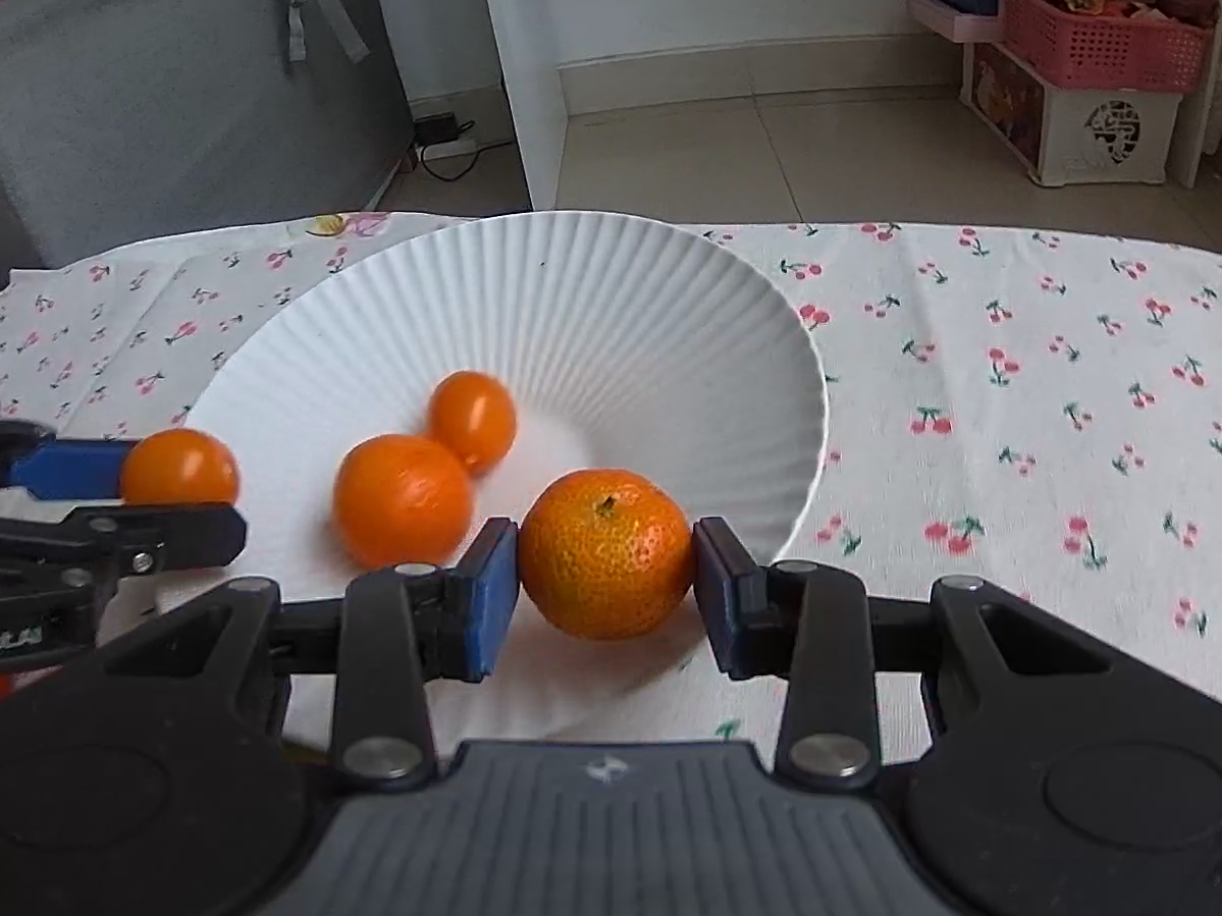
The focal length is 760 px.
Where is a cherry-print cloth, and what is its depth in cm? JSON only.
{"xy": [1068, 381], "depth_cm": 23.5}
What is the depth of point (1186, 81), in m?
0.758
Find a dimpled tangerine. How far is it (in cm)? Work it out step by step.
Position in the image: (604, 552)
Edges: (606, 469), (606, 642)
Span in the image = 642 - 469 = 173 px
Physical span ≈ 3.2 cm
Distance = focal length * physical span / span in the image = 760 * 3.2 / 173 = 14.1 cm
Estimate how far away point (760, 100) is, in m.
1.222
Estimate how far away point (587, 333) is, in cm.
26.8
